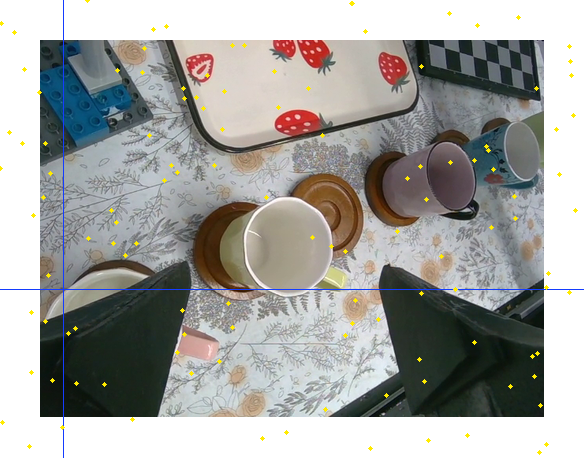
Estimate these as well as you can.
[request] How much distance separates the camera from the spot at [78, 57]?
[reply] 11.6 inches
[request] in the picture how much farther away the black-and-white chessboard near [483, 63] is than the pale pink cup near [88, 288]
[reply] 14.7 inches
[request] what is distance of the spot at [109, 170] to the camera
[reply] 13.2 inches
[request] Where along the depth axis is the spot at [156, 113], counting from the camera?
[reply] 14.2 inches
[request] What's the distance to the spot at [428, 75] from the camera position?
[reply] 21.6 inches
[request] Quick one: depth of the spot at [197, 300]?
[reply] 14.2 inches
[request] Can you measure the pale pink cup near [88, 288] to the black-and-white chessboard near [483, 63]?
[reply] 27.0 inches
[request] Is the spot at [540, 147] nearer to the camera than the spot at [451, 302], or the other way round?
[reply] the spot at [451, 302]
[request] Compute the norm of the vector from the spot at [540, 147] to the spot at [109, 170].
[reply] 24.3 inches
